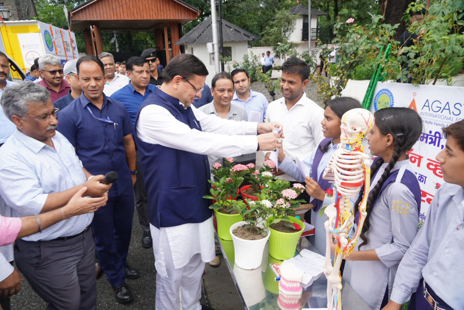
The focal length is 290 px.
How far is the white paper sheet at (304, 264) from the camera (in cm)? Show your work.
Edges: (324, 258), (300, 285)
Real span ≈ 22.0 cm
Span in pixels = sqrt((324 - 300)^2 + (285 - 258)^2) = 36 px
Depth = focal length * real span / span in pixels = 290 * 22.0 / 36 = 177.2 cm
